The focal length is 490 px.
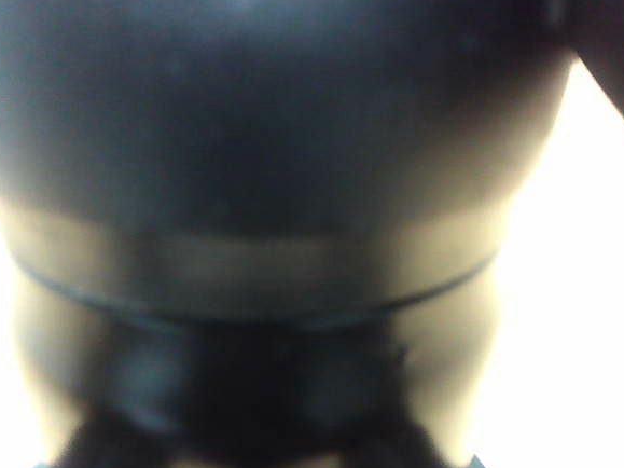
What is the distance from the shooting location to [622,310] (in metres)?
0.314

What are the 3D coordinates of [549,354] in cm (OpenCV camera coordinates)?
(13.7, 6.9, 28.3)

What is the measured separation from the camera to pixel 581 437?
0.238 metres

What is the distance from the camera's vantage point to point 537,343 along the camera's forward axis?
29.0cm

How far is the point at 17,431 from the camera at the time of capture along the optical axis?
241 mm

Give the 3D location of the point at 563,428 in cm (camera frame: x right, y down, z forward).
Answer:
(12.4, 9.6, 24.2)

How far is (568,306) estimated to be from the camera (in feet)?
1.041

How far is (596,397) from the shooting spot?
257mm

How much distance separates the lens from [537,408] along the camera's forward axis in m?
0.252

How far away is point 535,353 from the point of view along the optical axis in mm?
284

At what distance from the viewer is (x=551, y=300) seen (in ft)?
1.057
